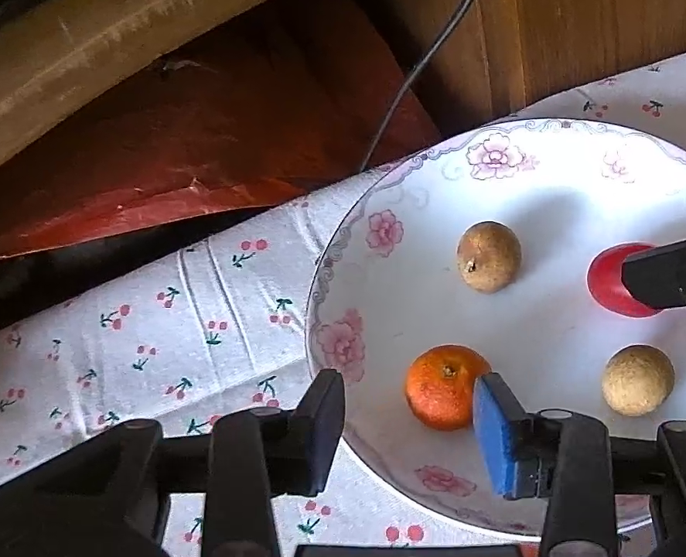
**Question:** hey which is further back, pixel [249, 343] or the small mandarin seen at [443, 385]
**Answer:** pixel [249, 343]

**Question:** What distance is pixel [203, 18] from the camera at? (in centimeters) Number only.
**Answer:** 18.7

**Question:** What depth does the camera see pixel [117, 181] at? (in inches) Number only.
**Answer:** 11.2

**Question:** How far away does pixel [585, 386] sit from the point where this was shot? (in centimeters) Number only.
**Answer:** 19.6

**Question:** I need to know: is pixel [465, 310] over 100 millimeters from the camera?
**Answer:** yes

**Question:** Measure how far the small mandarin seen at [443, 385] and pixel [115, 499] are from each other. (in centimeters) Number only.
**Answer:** 13.4

